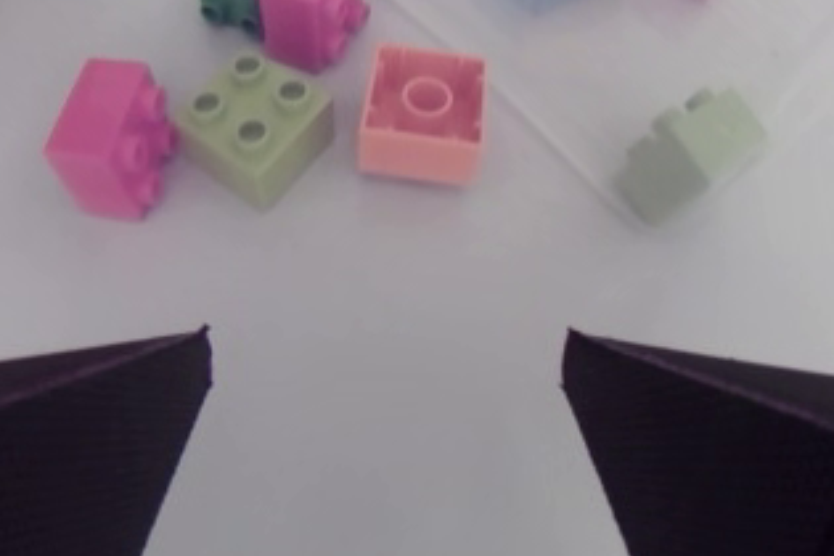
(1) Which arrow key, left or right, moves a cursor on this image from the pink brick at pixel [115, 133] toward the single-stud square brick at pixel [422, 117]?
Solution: right
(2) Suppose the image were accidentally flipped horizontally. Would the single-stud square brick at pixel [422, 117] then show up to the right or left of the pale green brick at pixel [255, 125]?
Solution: left
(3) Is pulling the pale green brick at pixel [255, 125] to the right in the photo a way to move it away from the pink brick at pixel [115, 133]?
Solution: yes
